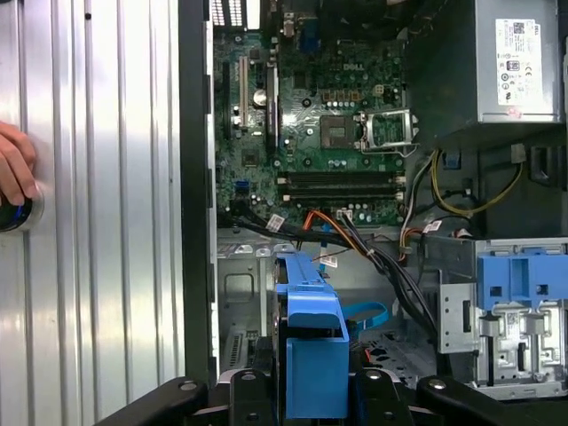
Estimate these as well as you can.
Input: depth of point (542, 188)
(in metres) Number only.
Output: 0.346
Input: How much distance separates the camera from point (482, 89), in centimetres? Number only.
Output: 31.2
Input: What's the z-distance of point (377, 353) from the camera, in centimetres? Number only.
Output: 41.4
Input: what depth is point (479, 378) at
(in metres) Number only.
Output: 0.310
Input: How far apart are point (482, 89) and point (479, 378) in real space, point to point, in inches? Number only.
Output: 10.2
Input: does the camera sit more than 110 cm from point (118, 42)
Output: nope
